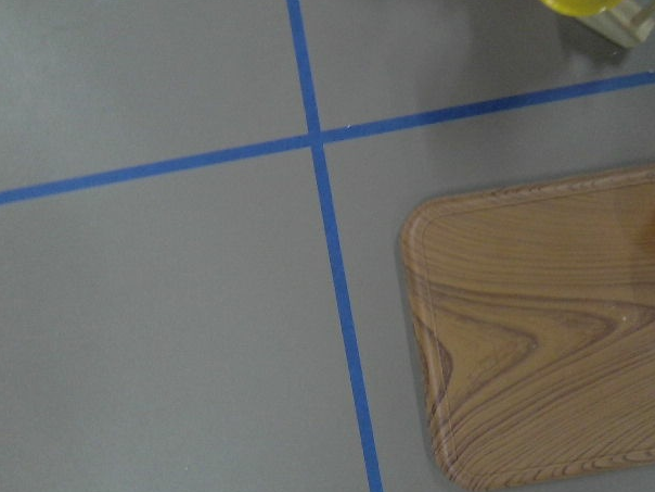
Let me know the depth of pixel column 634, row 325.

376 mm

At what distance from the camera does pixel column 104, row 7 appear?

411 mm

Where along the depth axis is pixel column 482, row 307, counting from the camera?

380 mm

What's the range from the camera to pixel column 209, row 387?

398 mm

Any idea how far pixel column 104, row 7 is from pixel column 209, row 387?

320 mm

Estimate depth: pixel column 557, row 156.

396 mm

How far into the scene is pixel column 216, row 131, counting from the camera?

405 mm

How far off is pixel column 230, row 262 from whoever took this picture?

401 mm

